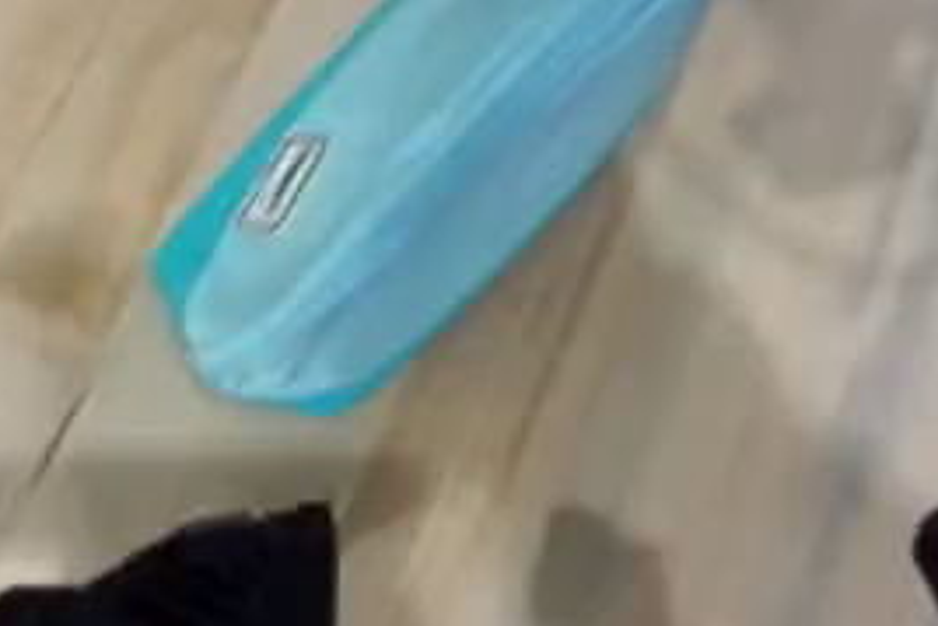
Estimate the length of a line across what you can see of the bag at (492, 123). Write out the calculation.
Actual size: about 7.9 cm
Edges: (378, 9), (566, 197)
Size in the image = sqrt((566 - 378)^2 + (197 - 9)^2) = 266 px
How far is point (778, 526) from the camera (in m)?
0.42
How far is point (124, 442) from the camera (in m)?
0.40
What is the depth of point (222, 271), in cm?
36.4
